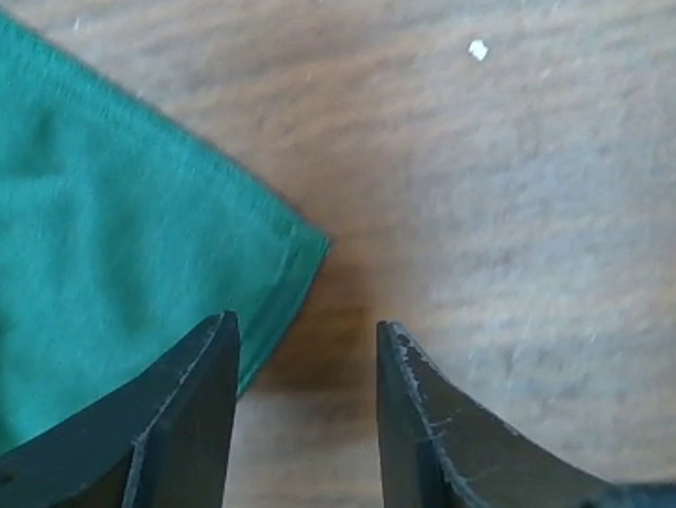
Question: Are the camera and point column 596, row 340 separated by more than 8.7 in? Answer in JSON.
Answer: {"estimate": false}

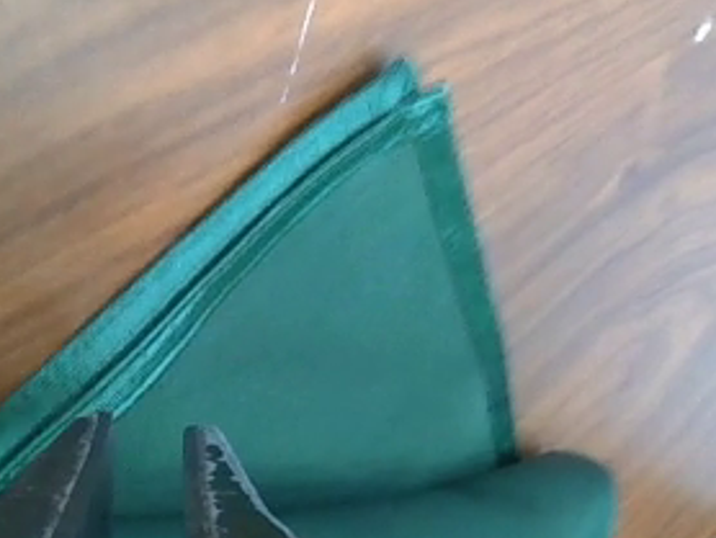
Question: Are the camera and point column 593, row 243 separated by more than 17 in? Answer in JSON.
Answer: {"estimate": false}

